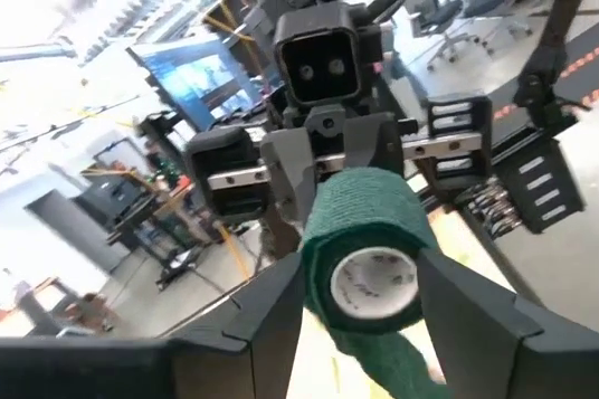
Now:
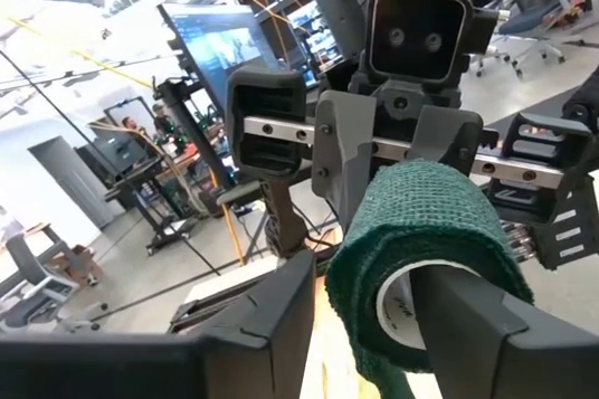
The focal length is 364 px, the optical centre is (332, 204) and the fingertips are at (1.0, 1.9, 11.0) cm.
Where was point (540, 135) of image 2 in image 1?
[452, 110]
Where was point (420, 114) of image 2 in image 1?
[344, 128]
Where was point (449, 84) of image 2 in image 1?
[365, 93]
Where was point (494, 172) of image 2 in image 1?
[425, 153]
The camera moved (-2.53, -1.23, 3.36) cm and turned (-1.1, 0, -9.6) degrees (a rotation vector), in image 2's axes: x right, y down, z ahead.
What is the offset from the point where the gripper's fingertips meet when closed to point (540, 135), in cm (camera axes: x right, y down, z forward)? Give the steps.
Same point in image 1: (452, 110)
Lens distortion: small
Without the rotation = (452, 110) rotated by (1.1, 0, 9.6) degrees = (467, 124)
Parallax in x = 467 − 540 = -73 px
Pixels from centre = 467 − 332 = 135 px
Depth = (focal length × move right − pixels from centre × move ahead) ÷ parallax = (364 × (-2.53) − 135 × 3.36) ÷ (-73) = (-920.92 − 453.6) ÷ (-73) = -1374.52 ÷ (-73) = 18.8 cm
Right of the camera = (x − centre x) × depth ÷ focal length = (540 − 332) × 18.8 ÷ 364 = 10.7 cm
Down from the camera = (y − centre y) × depth ÷ focal length = (135 − 204) × 18.8 ÷ 364 = -3.6 cm
Offset = (right, down, depth) − fingertips = (10.7, -3.6, 18.8) − (1.0, 1.9, 11.0) = (9.7, -5.5, 7.8) cm
If I closed now, would that point be between the fingertips? no
